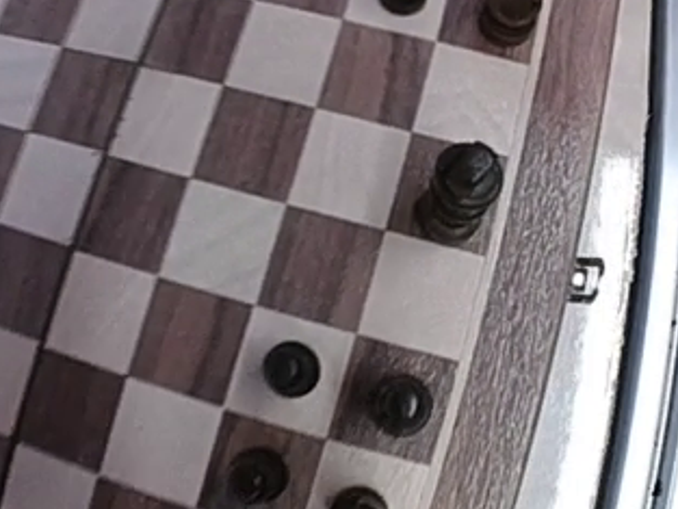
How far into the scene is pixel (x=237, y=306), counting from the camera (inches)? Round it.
9
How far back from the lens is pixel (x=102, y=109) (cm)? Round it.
23
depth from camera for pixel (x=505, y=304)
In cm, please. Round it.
21
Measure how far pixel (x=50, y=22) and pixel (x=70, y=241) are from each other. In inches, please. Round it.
3
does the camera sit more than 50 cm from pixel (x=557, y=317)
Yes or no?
No
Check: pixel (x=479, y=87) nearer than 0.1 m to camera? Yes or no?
No
